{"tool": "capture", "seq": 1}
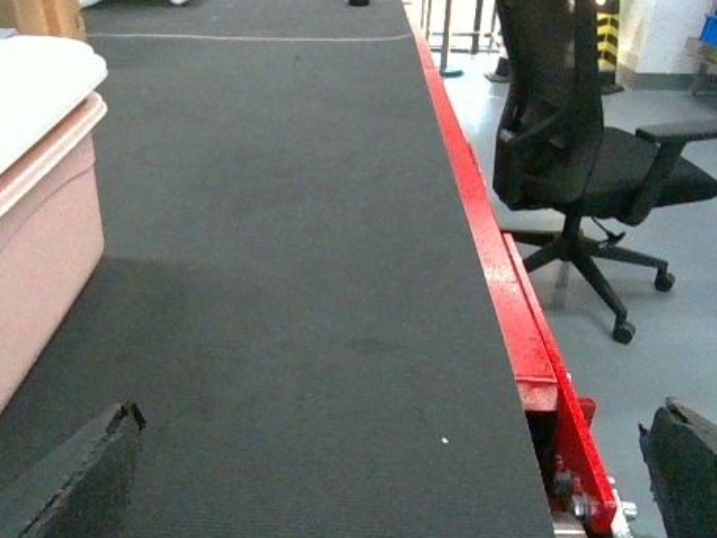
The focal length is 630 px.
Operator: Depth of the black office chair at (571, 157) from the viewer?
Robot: 64.8 inches
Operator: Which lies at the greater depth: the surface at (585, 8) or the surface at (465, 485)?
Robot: the surface at (585, 8)
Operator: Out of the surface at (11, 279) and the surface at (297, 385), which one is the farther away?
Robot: the surface at (297, 385)
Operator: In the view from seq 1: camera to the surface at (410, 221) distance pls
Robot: 25.7 inches
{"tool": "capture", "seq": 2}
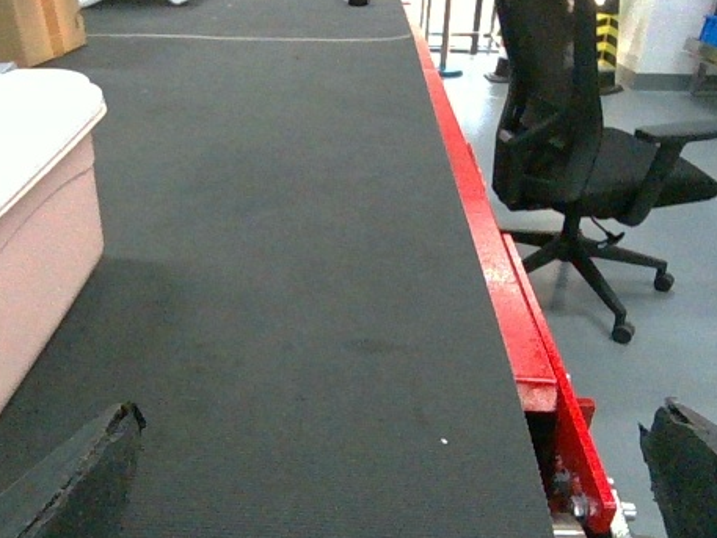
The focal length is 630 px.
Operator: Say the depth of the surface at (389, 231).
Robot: 24.8 inches
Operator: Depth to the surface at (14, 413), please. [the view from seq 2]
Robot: 15.4 inches
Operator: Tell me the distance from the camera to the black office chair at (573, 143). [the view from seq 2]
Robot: 64.0 inches
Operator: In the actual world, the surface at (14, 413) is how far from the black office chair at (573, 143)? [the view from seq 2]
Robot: 59.5 inches
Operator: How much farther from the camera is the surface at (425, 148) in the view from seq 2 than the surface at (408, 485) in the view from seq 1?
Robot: 19.1 inches
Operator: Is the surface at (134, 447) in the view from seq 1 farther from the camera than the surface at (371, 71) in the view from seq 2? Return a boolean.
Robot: false
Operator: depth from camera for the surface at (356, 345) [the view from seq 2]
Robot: 18.3 inches
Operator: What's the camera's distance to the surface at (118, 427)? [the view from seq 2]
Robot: 3.7 inches
